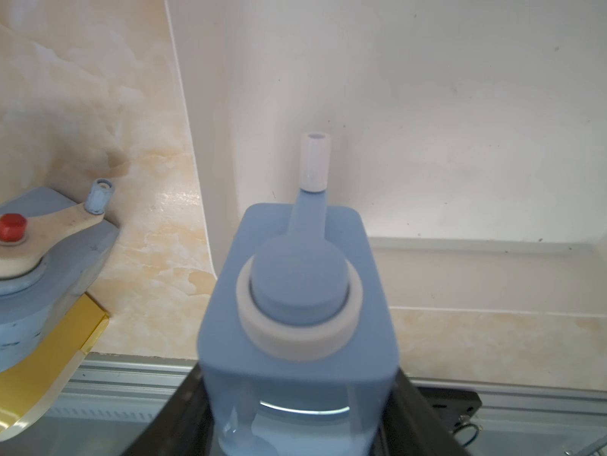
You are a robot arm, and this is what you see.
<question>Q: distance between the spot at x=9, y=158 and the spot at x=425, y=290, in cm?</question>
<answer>27.9cm</answer>
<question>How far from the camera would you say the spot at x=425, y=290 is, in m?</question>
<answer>0.170m</answer>
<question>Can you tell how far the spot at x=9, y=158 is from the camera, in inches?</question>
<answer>6.0in</answer>
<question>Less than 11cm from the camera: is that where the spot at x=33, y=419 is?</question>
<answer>no</answer>
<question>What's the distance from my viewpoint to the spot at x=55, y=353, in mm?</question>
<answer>183mm</answer>
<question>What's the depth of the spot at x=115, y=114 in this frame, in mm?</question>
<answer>141mm</answer>
